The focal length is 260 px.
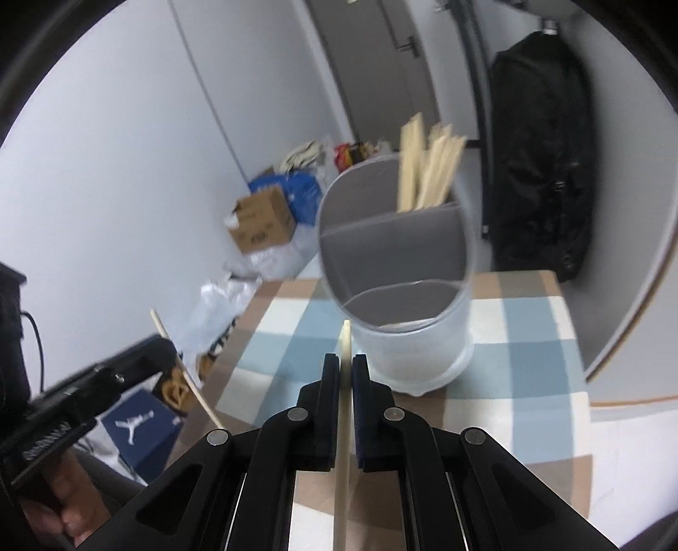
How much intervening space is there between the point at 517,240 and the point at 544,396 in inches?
10.63

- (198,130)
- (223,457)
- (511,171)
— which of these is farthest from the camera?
(198,130)

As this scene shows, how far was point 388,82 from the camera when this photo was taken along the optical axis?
1700mm

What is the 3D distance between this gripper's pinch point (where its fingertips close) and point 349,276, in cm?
9.6

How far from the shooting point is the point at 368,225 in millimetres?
188

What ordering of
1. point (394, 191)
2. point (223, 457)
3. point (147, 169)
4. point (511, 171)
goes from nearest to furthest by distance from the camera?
point (223, 457) < point (394, 191) < point (511, 171) < point (147, 169)

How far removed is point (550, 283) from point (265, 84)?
5.961 ft

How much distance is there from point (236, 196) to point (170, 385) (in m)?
0.94

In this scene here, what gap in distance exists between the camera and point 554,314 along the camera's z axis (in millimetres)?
229

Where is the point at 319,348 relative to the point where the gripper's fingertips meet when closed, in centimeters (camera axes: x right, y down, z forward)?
(-3.3, 2.7, 17.4)

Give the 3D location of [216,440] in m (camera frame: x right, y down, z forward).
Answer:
(-0.038, 0.042, 0.060)

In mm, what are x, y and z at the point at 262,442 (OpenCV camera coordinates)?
(-24, 42, 63)

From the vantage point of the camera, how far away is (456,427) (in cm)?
19.3

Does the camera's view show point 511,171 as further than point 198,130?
No

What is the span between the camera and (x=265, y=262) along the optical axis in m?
1.08

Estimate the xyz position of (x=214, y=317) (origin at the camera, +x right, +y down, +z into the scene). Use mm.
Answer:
(-491, 87, 880)

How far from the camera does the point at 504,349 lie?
0.23 meters

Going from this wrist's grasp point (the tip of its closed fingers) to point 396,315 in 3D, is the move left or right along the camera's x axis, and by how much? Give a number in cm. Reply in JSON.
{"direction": "right", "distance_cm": 3.5}

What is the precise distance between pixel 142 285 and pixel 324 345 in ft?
2.96

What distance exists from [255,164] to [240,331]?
1.26 meters

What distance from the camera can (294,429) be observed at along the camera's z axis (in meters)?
0.07

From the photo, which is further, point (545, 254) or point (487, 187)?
point (487, 187)

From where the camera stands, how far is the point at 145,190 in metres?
0.73

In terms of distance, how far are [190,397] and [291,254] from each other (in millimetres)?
713

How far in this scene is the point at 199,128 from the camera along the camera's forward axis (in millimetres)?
897

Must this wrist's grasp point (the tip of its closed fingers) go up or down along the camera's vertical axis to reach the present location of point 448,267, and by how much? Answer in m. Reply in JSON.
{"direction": "up", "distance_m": 0.059}

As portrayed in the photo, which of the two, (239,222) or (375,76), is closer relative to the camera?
(239,222)
